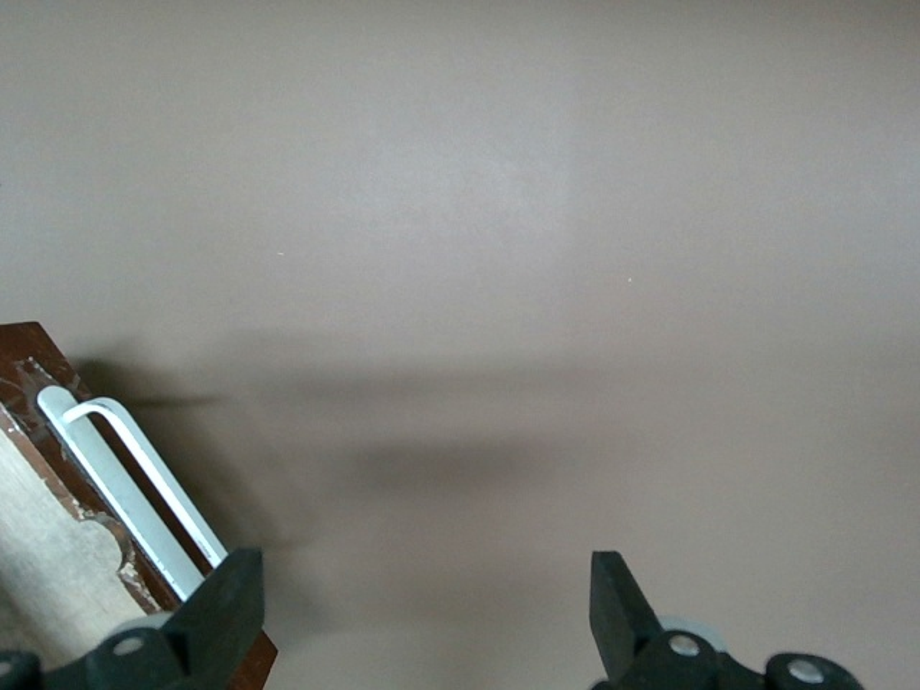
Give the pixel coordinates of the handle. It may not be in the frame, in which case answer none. (135, 482)
